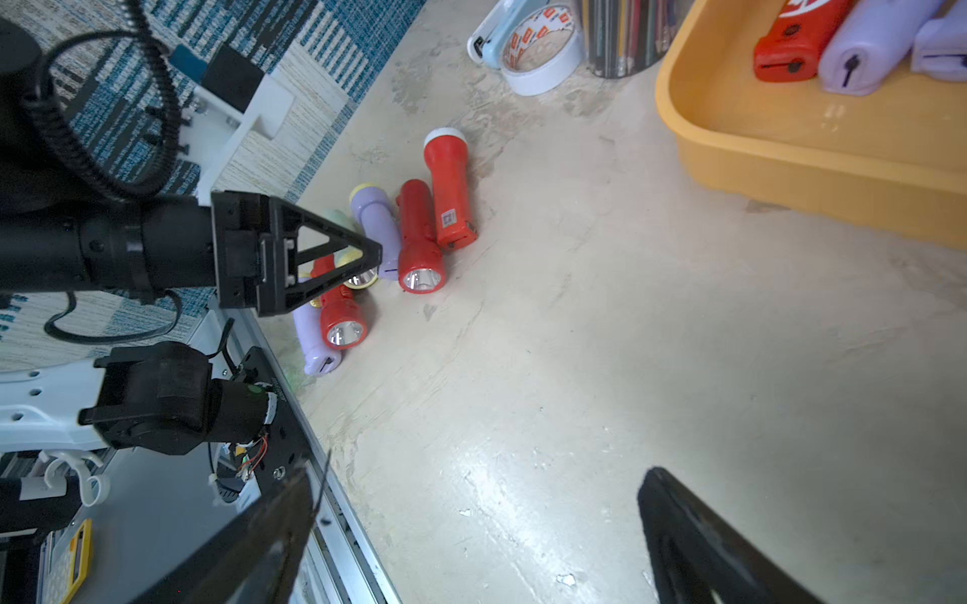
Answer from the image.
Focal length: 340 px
I need the offset from my fingertips to the yellow tray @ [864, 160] along my own left/right, up/down and forward/back axes.
a) left: 168 mm, then down: 72 mm, then forward: 97 mm b) left: 168 mm, then up: 72 mm, then forward: 97 mm c) right: 168 mm, then up: 72 mm, then forward: 97 mm d) right: 168 mm, then down: 72 mm, then forward: 97 mm
Answer: c)
In the gripper's camera frame: up or down to point at the red flashlight @ [444, 145]?
a) up b) down
Answer: a)
Please estimate how far the red flashlight @ [444, 145] lies ahead of the gripper tips along its pointing axis.
a) 1393 mm b) 2913 mm c) 667 mm d) 319 mm
Answer: d)
Give the lateral move that would center the gripper on the red flashlight @ [444, 145].
a) left: 37 mm b) right: 37 mm
Answer: a)
